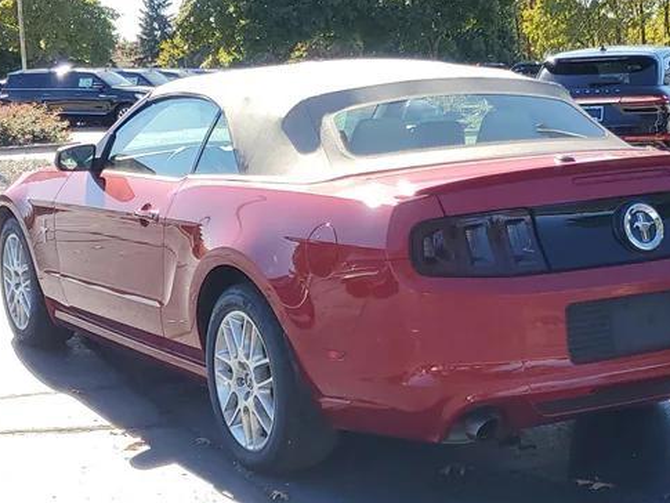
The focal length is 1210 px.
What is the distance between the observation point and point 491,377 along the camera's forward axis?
3870 millimetres

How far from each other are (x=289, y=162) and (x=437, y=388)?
3.92ft

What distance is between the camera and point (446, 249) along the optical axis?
3.91 meters

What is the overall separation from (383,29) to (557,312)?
44.8m

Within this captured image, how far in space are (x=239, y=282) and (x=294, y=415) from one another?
0.62 m

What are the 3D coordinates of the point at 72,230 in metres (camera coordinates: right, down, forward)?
(-1.30, -0.11, 6.06)

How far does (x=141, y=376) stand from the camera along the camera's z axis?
6.32 m

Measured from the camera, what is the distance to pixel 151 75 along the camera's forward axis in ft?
120

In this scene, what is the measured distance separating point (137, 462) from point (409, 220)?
1734mm

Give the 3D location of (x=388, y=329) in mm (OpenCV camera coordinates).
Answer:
(176, 255, 3938)

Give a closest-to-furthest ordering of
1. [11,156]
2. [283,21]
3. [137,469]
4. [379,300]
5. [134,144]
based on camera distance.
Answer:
[379,300] < [137,469] < [134,144] < [11,156] < [283,21]

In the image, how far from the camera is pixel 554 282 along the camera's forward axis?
3.90m

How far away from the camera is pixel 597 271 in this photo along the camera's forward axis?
3.97 metres

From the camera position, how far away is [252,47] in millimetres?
46170

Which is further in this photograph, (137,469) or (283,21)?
(283,21)

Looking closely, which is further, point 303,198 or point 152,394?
point 152,394

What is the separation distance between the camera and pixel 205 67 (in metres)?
49.7

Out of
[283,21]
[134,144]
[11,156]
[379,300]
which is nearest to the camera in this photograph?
[379,300]

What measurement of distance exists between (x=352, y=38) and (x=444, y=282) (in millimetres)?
44849

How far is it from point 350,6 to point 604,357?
145ft

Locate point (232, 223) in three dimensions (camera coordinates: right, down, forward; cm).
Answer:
(-39, -11, 461)

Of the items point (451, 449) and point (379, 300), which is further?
point (451, 449)

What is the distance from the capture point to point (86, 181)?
19.8ft
